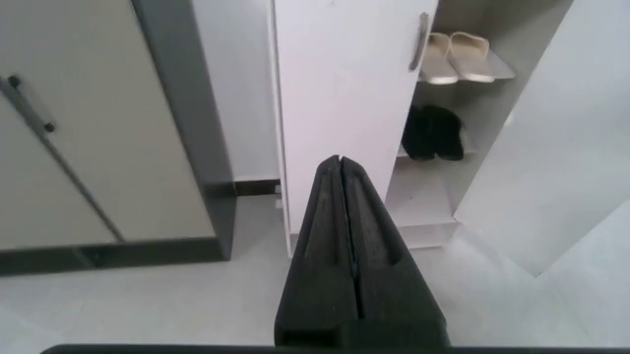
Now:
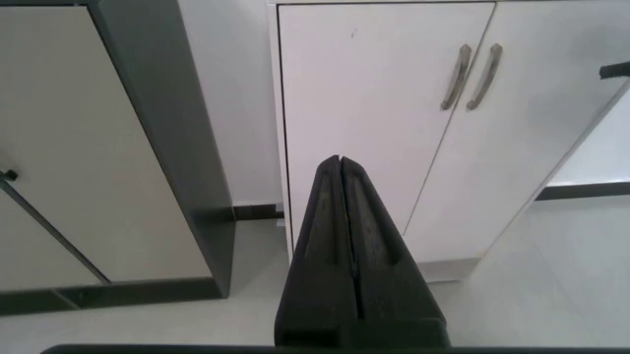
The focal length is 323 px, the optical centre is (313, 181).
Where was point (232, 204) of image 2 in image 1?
[234, 179]
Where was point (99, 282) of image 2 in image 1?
[115, 240]
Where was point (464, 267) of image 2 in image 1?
[445, 233]
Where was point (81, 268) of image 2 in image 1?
[99, 226]
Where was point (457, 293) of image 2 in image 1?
[440, 258]
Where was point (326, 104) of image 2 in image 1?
[312, 65]
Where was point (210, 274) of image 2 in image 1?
[214, 235]
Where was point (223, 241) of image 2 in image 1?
[226, 209]
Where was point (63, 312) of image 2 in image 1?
[80, 273]
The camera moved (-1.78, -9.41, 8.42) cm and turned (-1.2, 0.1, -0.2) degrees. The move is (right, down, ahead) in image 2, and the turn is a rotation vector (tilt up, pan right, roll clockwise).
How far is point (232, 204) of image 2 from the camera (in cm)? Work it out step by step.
Same point in image 1: (234, 179)
Lens distortion: small
Corrected for the turn = (234, 179) rotated by (1.2, -0.1, 0.2) degrees = (233, 172)
Disparity in y = 172 - 204 = -32 px
Pixels from centre = 172 - 181 = -9 px
Depth = (focal length * move down - pixels from centre * move ahead) / disparity = (323 * (-9.41) - (-9) * 8.42) / (-32) = (-3039.43 - (-75.78)) / (-32) = -2963.65 / (-32) = 92.6 cm
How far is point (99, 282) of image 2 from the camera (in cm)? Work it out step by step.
Same point in image 1: (115, 240)
Lens distortion: small
Corrected for the turn = (115, 240) rotated by (1.2, -0.1, 0.2) degrees = (115, 232)
Disparity in y = 232 - 282 = -50 px
Pixels from centre = 232 - 181 = 51 px
Depth = (focal length * move down - pixels from centre * move ahead) / disparity = (323 * (-9.41) - 51 * 8.42) / (-50) = (-3039.43 - 429.42) / (-50) = -3468.85 / (-50) = 69.4 cm
